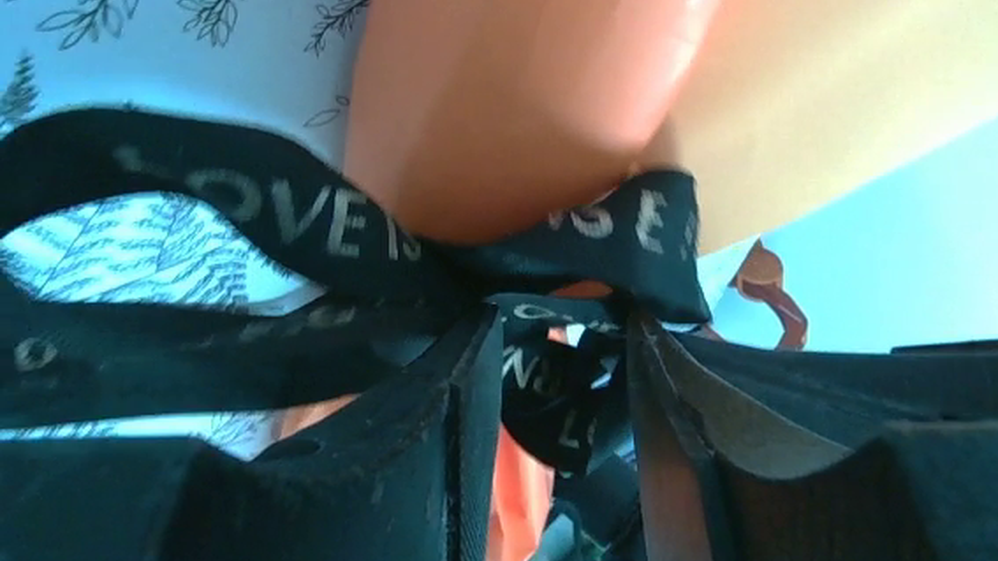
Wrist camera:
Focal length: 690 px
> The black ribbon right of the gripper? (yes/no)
no
